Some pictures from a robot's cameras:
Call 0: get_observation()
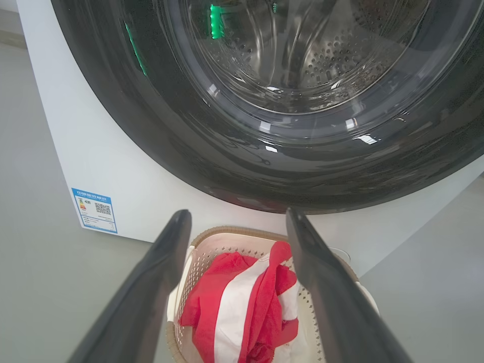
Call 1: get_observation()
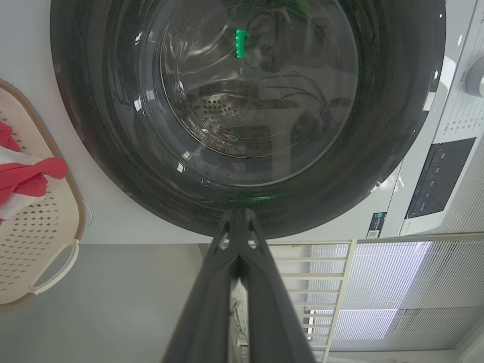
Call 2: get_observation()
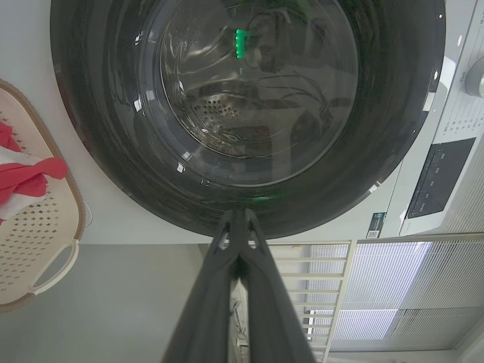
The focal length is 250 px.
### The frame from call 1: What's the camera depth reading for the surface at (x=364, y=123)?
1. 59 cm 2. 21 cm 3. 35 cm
3.

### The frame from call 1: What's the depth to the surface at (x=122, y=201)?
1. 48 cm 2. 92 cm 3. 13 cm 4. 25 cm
1.

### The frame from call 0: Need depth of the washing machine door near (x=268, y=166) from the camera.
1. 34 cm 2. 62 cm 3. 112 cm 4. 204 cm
1.

